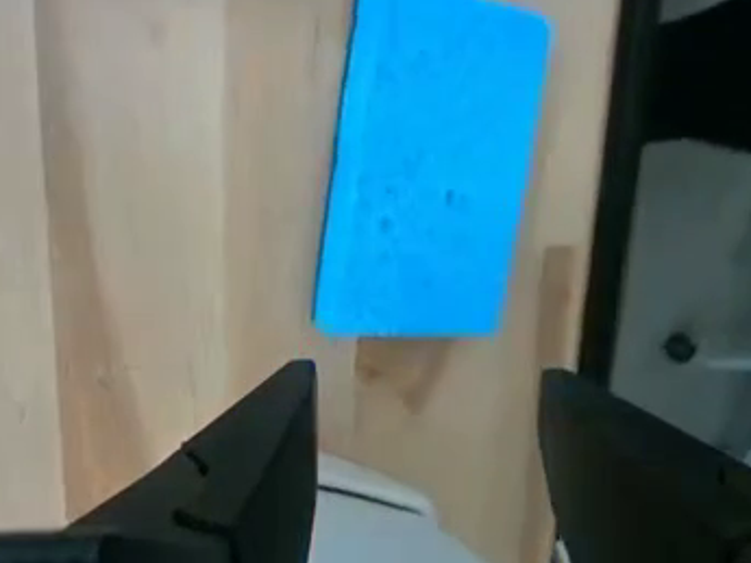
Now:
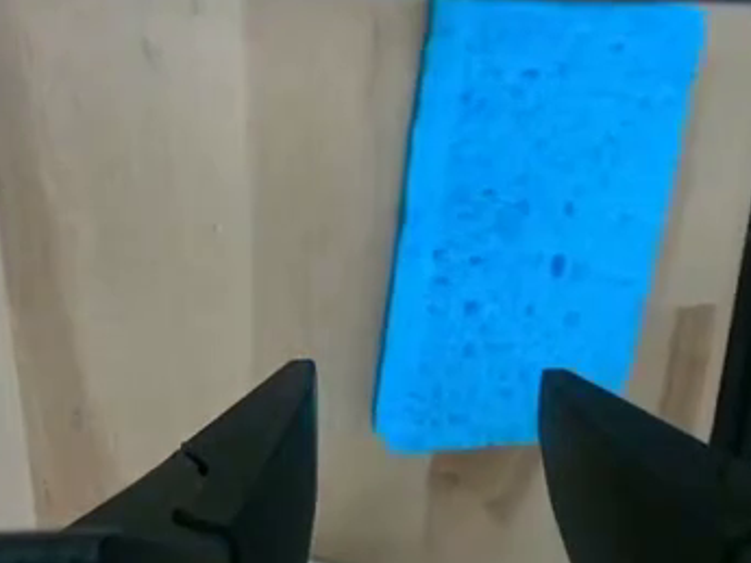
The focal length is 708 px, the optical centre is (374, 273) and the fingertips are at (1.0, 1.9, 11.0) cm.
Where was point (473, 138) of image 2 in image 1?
[387, 98]
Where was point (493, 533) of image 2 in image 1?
[407, 417]
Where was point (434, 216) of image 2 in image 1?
[359, 153]
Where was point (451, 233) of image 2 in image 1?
[371, 167]
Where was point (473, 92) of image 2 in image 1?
[386, 66]
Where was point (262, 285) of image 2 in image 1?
[233, 201]
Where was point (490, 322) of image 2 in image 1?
[401, 238]
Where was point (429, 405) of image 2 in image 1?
[355, 300]
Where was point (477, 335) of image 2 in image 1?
[391, 247]
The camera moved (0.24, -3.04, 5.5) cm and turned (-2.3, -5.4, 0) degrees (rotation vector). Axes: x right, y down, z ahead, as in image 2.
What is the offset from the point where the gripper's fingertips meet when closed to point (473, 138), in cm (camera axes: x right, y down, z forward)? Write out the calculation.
Same point in image 1: (387, 98)
Lens distortion: small
Corrected for the turn = (387, 98) rotated by (2.3, 5.4, 0) degrees = (455, 66)
Parallax in y = 66 - 138 = -72 px
Pixels from centre = 66 - 273 = -207 px
Depth = (focal length · move down - pixels from centre · move ahead) / parallax = (708 · (-3.04) - (-207) · 5.5) / (-72) = (-2152.32 - (-1138.5)) / (-72) = -1013.82 / (-72) = 14.1 cm
Right of the camera = (x - centre x) · depth / focal length = (473 - 374) · 14.1 / 708 = 2.0 cm
Down from the camera = (y - centre y) · depth / focal length = (138 - 273) · 14.1 / 708 = -2.7 cm
From the fingertips = (right, down, depth) - fingertips = (2.0, -2.7, 14.1) - (1.0, 1.9, 11.0) = (1.0, -4.6, 3.1) cm
Between the fingers? no
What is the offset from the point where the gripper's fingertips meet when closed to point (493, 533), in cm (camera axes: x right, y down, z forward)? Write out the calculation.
Same point in image 1: (407, 417)
Lens distortion: small
Corrected for the turn = (407, 417) rotated by (2.3, 5.4, 0) degrees = (474, 389)
Parallax in y = 389 - 533 = -144 px
Pixels from centre = 389 - 273 = 116 px
Depth = (focal length · move down - pixels from centre · move ahead) / parallax = (708 · (-3.04) - 116 · 5.5) / (-144) = (-2152.32 - 638) / (-144) = -2790.32 / (-144) = 19.4 cm
Right of the camera = (x - centre x) · depth / focal length = (493 - 374) · 19.4 / 708 = 3.3 cm
Down from the camera = (y - centre y) · depth / focal length = (533 - 273) · 19.4 / 708 = 7.1 cm
From the fingertips = (right, down, depth) - fingertips = (3.3, 7.1, 19.4) - (1.0, 1.9, 11.0) = (2.3, 5.2, 8.4) cm
Between the fingers? no
